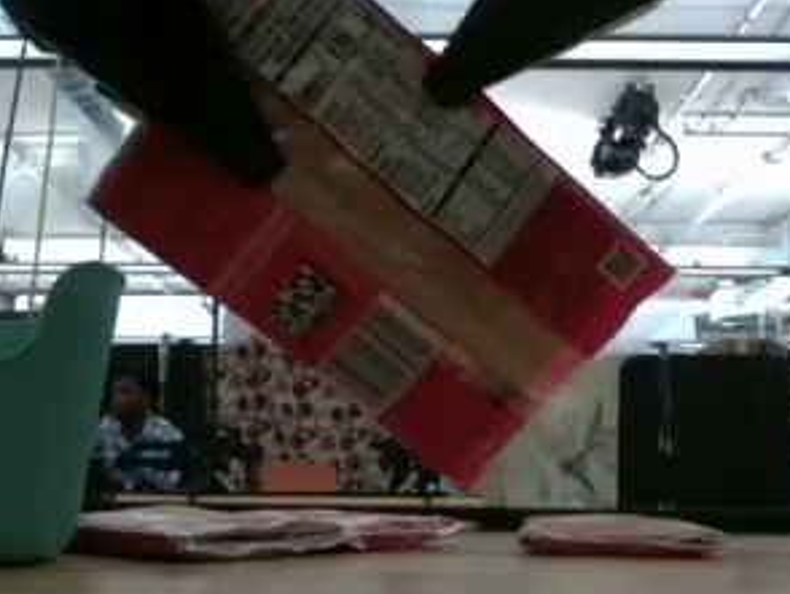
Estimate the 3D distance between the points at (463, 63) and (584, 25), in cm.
3.7
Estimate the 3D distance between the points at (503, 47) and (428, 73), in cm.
2.4
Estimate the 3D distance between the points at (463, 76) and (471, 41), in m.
0.010
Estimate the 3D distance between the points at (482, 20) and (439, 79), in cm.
2.1
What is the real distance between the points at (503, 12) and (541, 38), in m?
0.013
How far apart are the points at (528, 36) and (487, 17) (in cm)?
1.3
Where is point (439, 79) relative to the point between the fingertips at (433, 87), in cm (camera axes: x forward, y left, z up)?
-0.6, -0.1, 0.0
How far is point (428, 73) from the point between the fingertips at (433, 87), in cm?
0.7
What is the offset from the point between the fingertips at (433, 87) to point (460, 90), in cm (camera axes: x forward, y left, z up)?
-0.7, -0.8, -0.3
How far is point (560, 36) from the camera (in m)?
0.254
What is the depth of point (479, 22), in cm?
25.9
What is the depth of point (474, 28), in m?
0.260
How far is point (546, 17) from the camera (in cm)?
25.3
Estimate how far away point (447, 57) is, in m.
0.266
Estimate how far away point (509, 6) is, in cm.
25.5
